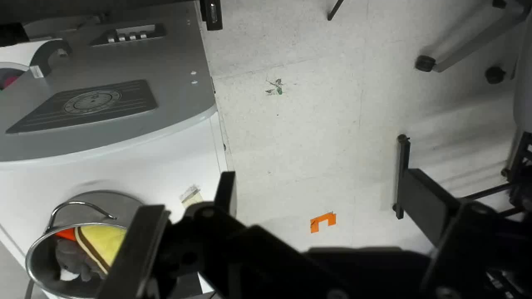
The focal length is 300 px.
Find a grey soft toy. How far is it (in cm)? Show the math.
Location: (75, 261)
Edges: (57, 244), (90, 278)
Apparent size = √((90 − 57)² + (278 − 244)²) = 47 px
Real size ≈ 5.2 cm
Distance = focal length × real size / apparent size = 300 × 5.2 / 47 = 33.2 cm
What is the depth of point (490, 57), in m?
1.341
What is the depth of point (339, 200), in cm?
164.5
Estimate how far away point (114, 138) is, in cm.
25.0
